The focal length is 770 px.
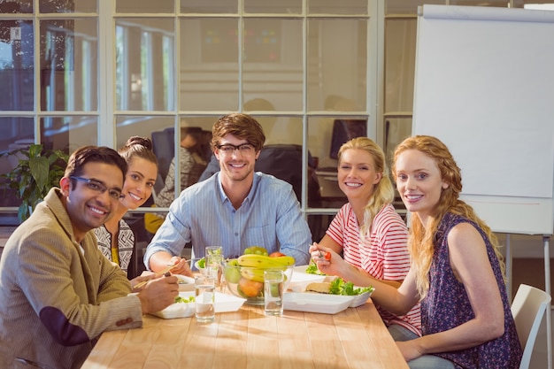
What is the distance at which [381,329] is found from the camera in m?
2.09

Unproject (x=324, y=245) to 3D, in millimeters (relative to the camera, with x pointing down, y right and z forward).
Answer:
(266, 206, 3363)

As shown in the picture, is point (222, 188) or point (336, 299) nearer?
point (336, 299)

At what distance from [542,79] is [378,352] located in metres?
2.23

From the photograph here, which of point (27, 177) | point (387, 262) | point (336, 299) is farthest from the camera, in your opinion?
point (27, 177)

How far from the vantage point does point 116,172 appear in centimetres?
220

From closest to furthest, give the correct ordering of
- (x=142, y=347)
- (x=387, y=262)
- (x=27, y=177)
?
(x=142, y=347), (x=387, y=262), (x=27, y=177)

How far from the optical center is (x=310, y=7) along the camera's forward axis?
4.16m

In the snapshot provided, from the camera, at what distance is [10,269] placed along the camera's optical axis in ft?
6.56

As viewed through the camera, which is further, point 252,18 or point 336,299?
point 252,18

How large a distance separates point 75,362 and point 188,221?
3.90ft

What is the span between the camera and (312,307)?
2.25 m

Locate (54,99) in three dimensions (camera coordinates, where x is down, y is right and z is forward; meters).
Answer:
(-0.47, -1.22, 4.25)

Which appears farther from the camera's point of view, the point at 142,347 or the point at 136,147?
the point at 136,147

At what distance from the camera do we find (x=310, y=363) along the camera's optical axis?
178 centimetres

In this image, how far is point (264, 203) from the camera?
326 cm

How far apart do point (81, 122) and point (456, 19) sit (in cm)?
205

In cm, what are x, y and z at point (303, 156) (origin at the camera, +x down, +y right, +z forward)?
(-15, 15, 420)

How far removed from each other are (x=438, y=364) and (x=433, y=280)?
0.26 m

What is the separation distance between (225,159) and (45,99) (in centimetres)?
156

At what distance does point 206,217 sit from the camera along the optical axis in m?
3.24

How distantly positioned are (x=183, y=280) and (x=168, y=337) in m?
0.63

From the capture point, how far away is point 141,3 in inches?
165
